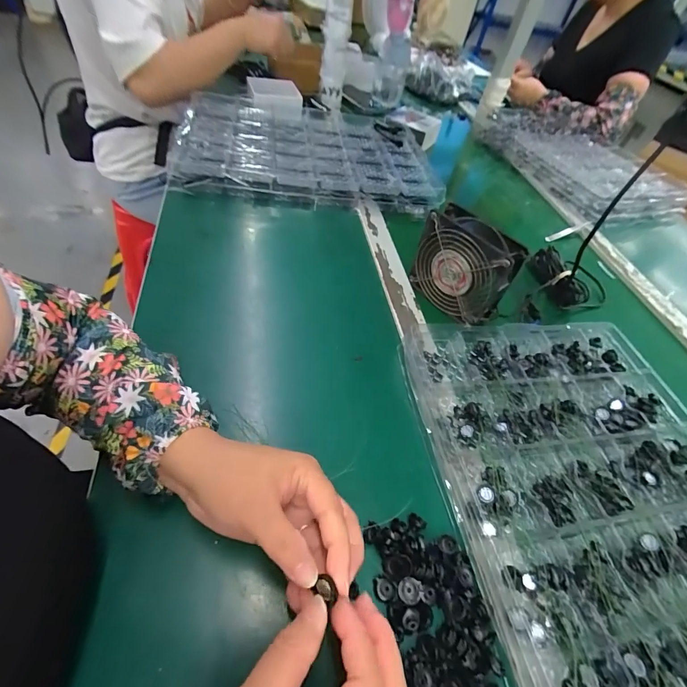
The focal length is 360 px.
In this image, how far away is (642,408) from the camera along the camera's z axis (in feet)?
1.325

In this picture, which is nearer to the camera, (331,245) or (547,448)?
(547,448)

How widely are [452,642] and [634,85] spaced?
1442 mm

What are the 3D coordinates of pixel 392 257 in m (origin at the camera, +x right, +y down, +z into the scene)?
(0.074, -0.130, 0.543)

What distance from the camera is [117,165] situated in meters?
0.922

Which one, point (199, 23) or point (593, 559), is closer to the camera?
point (593, 559)

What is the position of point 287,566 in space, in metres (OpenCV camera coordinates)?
(-0.031, 0.121, 0.195)

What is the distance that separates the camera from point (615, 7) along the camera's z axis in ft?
3.854

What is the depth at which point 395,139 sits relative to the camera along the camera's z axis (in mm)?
755

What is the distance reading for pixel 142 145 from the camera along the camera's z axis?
888 millimetres

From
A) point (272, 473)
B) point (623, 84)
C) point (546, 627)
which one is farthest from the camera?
point (623, 84)

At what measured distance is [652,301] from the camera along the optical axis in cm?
59.1

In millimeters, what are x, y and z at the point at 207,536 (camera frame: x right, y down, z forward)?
(-112, 159, 295)

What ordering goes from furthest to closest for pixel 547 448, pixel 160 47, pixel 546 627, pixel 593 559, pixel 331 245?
1. pixel 160 47
2. pixel 331 245
3. pixel 547 448
4. pixel 593 559
5. pixel 546 627

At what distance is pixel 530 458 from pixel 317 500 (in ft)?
0.779

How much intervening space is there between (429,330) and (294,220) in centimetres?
31.9

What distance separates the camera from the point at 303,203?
58.7 cm

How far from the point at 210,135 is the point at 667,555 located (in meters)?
0.825

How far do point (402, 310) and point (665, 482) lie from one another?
1.066 ft

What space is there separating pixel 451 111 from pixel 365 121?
0.524 m

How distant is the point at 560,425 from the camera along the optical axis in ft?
1.233

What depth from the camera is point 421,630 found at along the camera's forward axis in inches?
10.02

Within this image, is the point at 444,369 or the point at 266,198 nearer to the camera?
the point at 444,369
